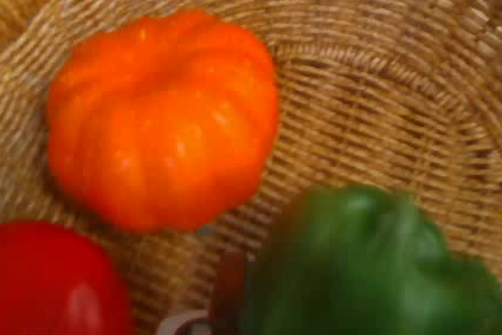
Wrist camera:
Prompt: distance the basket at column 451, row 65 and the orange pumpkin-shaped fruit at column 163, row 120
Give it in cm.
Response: 12.4 centimeters.

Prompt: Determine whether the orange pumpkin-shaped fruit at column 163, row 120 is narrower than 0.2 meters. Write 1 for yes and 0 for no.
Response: 1

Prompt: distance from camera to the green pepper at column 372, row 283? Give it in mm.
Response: 191 millimeters.

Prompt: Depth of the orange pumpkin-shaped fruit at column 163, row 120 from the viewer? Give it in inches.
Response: 8.4 inches.

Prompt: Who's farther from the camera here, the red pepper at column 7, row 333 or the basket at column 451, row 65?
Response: The basket.

